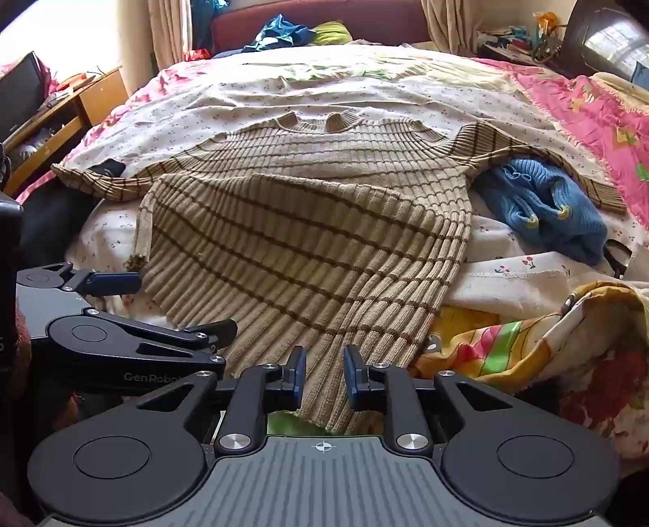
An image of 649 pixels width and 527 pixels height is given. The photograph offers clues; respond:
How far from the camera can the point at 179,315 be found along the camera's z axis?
0.866 feet

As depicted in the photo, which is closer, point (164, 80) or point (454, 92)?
point (454, 92)

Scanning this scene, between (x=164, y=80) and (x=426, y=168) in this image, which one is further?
(x=164, y=80)

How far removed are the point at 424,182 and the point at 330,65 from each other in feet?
2.071

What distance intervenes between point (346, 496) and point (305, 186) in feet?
0.798

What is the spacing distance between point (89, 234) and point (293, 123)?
37.3cm

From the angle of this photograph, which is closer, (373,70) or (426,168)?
(426,168)

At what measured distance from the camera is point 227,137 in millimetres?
463

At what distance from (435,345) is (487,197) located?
0.245 metres

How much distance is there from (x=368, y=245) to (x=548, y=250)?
21.0 centimetres

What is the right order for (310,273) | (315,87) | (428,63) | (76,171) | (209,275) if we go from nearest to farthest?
1. (310,273)
2. (209,275)
3. (76,171)
4. (315,87)
5. (428,63)

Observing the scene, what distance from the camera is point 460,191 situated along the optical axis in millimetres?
302

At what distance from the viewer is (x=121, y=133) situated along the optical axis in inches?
21.55

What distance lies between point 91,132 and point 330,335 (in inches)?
42.87

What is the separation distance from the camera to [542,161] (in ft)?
0.968

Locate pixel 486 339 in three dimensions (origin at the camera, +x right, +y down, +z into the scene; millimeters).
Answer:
(99, 36, 165)

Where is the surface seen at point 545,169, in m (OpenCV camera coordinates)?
(0.251, -0.127, 0.261)

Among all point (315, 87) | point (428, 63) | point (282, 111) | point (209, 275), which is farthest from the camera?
point (428, 63)

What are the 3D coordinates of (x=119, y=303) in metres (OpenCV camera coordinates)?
(-0.223, 0.025, 0.274)

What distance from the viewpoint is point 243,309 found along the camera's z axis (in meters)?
0.241

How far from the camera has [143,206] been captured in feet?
0.963

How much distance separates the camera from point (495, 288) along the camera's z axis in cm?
20.2

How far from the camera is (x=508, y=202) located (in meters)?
0.292
